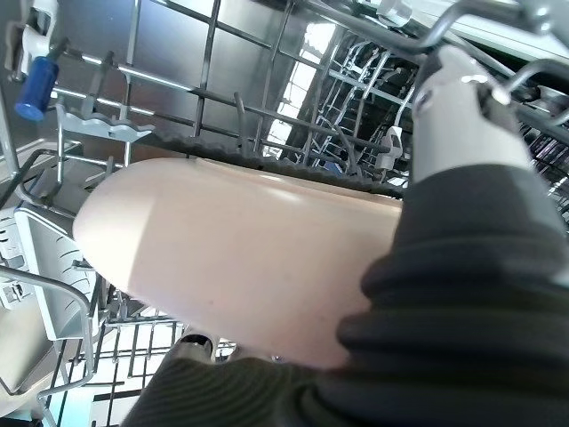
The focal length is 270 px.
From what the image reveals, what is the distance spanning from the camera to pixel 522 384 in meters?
0.041

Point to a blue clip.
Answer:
[36, 88]

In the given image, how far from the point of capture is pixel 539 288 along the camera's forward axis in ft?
0.158

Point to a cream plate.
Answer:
[231, 249]

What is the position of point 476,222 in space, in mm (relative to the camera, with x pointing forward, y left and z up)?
(54, -39, -1)

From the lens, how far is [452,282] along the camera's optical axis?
0.170 feet

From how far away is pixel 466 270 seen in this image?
2.01 inches

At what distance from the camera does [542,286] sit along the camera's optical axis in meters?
0.048

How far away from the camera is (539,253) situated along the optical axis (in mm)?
48

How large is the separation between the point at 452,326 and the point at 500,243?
0.018 meters

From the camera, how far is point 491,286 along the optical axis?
0.049 meters

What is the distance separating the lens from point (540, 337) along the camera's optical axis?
4.3cm

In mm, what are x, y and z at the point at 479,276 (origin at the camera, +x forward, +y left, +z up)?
(50, -37, -11)
